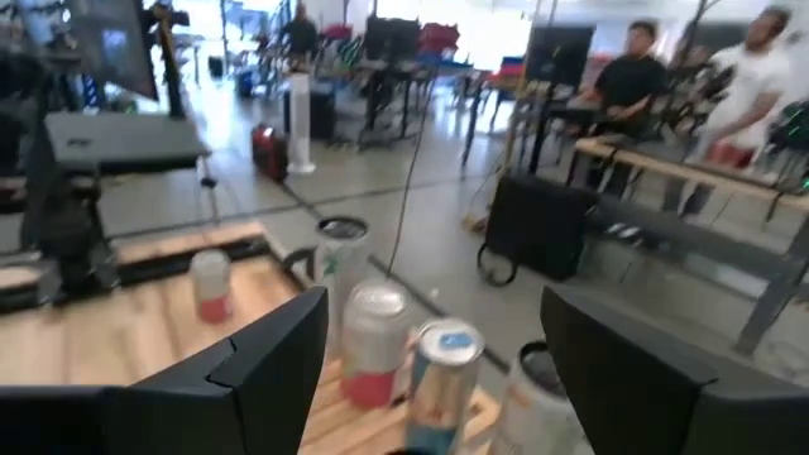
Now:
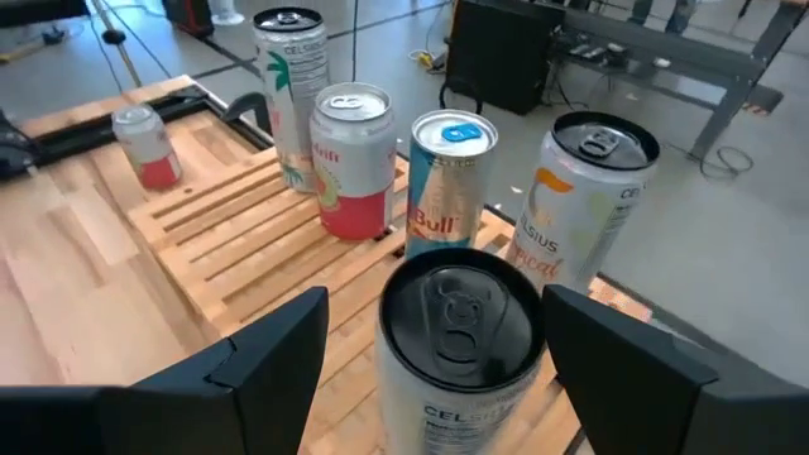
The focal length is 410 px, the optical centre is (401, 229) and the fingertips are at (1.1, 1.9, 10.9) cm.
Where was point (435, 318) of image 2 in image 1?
out of view
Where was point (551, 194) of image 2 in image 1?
[517, 407]
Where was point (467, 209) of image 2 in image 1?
[455, 404]
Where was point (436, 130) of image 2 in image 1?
[436, 337]
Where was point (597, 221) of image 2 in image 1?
[551, 437]
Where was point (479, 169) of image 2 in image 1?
[465, 374]
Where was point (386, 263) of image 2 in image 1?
[395, 430]
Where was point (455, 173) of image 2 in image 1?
[446, 375]
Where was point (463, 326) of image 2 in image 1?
out of view
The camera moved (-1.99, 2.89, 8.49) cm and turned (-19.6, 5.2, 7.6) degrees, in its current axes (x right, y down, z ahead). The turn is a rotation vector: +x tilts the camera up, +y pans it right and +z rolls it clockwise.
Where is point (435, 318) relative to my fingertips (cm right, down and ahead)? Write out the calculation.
Match in image 1: out of view, so can't triangulate
Estimated depth ≈ 11.4 cm
Right of the camera = (x - centre x) × depth / focal length = (435 - 401) × 11.4 / 410 = 0.9 cm
Down from the camera = (y - centre y) × depth / focal length = (318 - 229) × 11.4 / 410 = 2.5 cm
Offset = (right, down, depth) - fingertips = (0.9, 2.5, 11.4) - (1.1, 1.9, 10.9) = (-0.2, 0.6, 0.5) cm
If I closed now, would that point be between the fingertips? yes
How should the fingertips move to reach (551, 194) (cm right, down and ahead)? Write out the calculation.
Match in image 1: (517, 407)
Lens distortion: small
Without the rotation = (517, 407) rotated by (19.6, -5.2, -7.6) degrees = (482, 242)
Shift in x = 482 - 551 = -69 px
Pixels from centre = 482 - 401 = 81 px
Depth = (focal length × move right - pixels from centre × move ahead) / shift = (410 × (-1.99) - 81 × 8.49) / (-69) = (-815.9 - 687.69) / (-69) = -1503.59 / (-69) = 21.8 cm
Right of the camera = (x - centre x) × depth / focal length = (551 - 401) × 21.8 / 410 = 8.0 cm
Down from the camera = (y - centre y) × depth / focal length = (194 - 229) × 21.8 / 410 = -1.9 cm
Offset = (right, down, depth) - fingertips = (8.0, -1.9, 21.8) - (1.1, 1.9, 10.9) = (6.9, -3.8, 10.9) cm
If I closed now, would that point be between the fingertips? no
